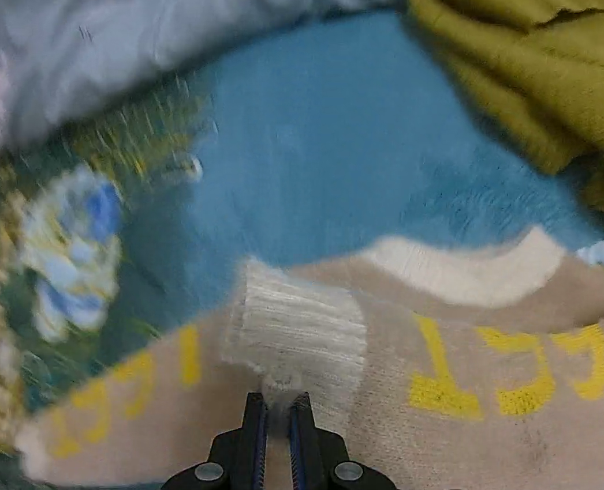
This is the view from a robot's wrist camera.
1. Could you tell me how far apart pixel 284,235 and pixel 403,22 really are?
The estimated distance from pixel 403,22 to pixel 284,235 is 249 mm.
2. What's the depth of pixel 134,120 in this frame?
From where the picture was taken, pixel 134,120 is about 344 mm away.
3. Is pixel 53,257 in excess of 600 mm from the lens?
No.
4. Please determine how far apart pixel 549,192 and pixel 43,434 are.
A straight line from pixel 549,192 to pixel 43,434 would be 551 mm long.
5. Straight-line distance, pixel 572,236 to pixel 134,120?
In the real scene, pixel 572,236 and pixel 134,120 are separated by 430 mm, point to point.
